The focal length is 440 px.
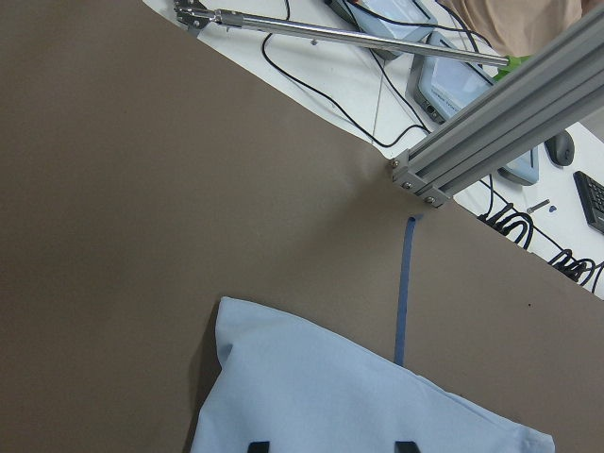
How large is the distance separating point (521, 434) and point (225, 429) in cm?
29.1

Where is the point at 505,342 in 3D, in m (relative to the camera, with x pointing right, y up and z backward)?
(0.208, -0.116, -0.451)

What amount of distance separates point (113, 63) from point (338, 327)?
0.884 ft

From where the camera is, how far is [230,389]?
0.281 metres

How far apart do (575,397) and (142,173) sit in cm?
49.6

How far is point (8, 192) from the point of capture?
0.261 metres

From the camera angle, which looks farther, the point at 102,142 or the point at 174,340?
the point at 102,142

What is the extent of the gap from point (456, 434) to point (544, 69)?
0.980 ft

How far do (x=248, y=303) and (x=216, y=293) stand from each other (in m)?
0.024

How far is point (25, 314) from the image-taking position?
24.0 centimetres

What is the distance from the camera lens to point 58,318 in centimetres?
24.7

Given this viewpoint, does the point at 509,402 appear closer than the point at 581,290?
Yes

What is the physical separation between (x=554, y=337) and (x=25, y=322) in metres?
0.519

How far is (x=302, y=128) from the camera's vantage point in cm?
42.1

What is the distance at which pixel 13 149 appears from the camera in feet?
0.896

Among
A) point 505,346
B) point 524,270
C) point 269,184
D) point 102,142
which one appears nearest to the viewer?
point 102,142

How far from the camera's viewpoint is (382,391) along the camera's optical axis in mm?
344

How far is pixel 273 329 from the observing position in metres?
0.314

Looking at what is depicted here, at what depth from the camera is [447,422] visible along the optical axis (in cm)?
36.5

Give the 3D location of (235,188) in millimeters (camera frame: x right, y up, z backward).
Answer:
(-54, 33, -351)

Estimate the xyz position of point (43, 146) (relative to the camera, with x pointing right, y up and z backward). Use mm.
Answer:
(-168, 53, -284)

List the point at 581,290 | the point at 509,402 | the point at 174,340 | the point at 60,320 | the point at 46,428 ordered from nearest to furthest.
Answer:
the point at 46,428
the point at 60,320
the point at 174,340
the point at 509,402
the point at 581,290

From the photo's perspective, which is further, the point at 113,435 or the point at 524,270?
the point at 524,270
